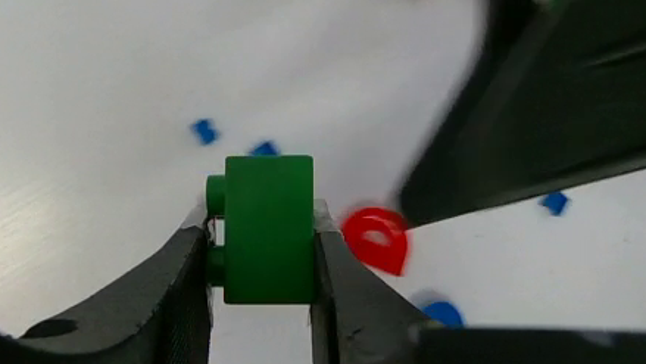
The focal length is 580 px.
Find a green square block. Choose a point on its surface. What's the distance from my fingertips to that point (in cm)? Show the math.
Where the fingertips would meet: at (265, 219), depth ≈ 14.9 cm
Green square block: at (268, 199), depth ≈ 13.4 cm
Ahead = object depth - fingertip depth = 13.4 - 14.9 = -1.5 cm
Right of the fingertips ≈ 0.1 cm
Down from the fingertips ≈ -0.6 cm
Straight-line distance = √(ahead² + right² + down²) = √((-1.5)² + 0.1² + (-0.6)²) = 1.6 cm
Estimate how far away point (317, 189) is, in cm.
38.7
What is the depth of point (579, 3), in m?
0.122
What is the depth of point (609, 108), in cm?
11.9
